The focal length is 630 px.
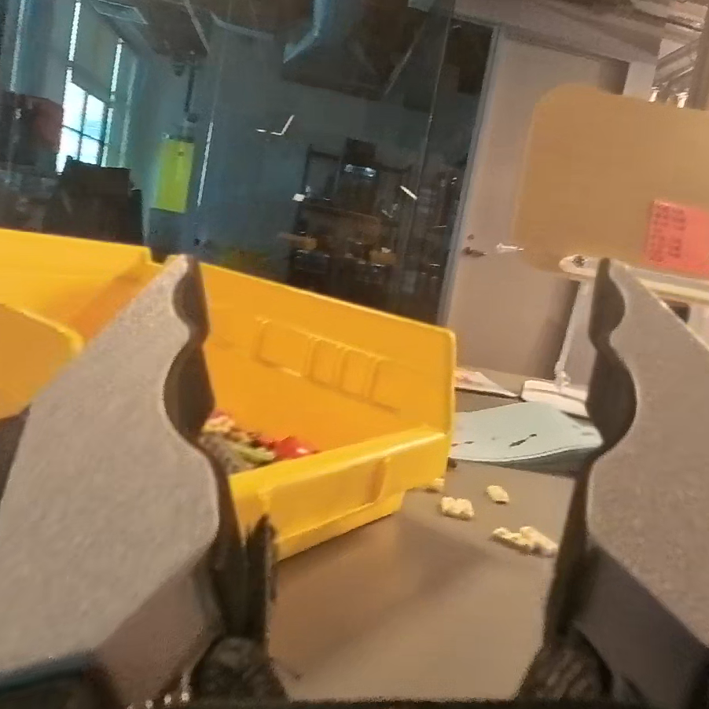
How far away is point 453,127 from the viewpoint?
15.130 feet

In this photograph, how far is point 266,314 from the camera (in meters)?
0.417

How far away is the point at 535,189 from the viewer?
0.714 metres

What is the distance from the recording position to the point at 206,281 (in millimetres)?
450

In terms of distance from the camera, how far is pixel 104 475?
8.3 cm

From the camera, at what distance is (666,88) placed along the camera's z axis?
4466 millimetres

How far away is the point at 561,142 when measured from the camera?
71.8 centimetres
